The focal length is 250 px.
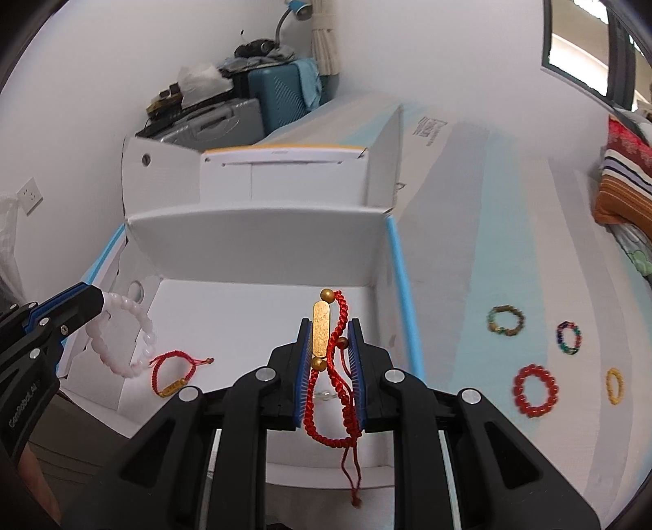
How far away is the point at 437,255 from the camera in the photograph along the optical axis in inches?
14.48

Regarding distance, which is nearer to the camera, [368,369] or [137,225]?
[368,369]

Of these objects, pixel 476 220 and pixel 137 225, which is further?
pixel 476 220

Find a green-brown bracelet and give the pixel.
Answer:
(505, 321)

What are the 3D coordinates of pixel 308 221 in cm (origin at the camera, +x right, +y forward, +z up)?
(-2.5, 25.3, 4.5)

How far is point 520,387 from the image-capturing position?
210 mm

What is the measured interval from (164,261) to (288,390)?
12.65 inches

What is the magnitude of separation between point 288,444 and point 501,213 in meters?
0.581

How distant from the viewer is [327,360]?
4.45 inches

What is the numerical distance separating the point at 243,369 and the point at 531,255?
1.694ft

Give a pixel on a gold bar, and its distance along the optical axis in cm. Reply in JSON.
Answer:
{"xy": [321, 330], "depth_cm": 12.0}

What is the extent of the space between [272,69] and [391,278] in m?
0.952

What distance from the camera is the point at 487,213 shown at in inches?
18.20

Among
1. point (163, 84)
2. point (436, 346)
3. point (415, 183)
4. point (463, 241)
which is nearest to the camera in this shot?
point (436, 346)

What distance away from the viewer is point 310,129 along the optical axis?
750mm

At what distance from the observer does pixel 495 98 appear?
73.1 cm

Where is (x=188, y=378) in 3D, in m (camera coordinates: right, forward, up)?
(-0.163, 0.230, -0.127)

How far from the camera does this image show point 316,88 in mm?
943

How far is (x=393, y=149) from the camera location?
0.248 metres
